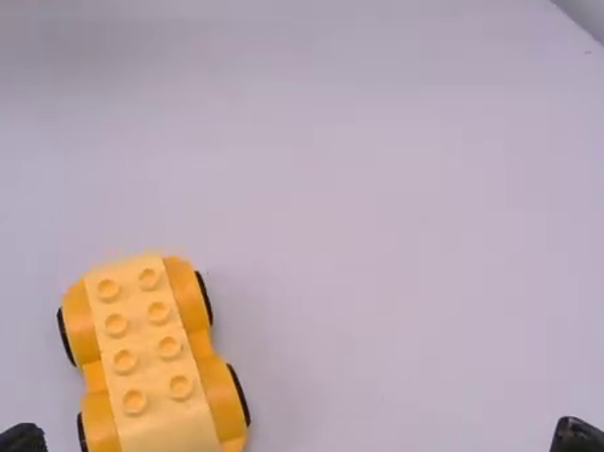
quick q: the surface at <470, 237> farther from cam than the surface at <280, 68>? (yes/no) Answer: No.
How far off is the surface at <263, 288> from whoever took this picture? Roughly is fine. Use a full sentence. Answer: In this image, the depth of the surface at <263, 288> is roughly 10 inches.
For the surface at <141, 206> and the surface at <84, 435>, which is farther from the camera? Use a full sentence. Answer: In terms of distance to the camera, between the surface at <141, 206> and the surface at <84, 435> the larger belongs to the surface at <141, 206>.
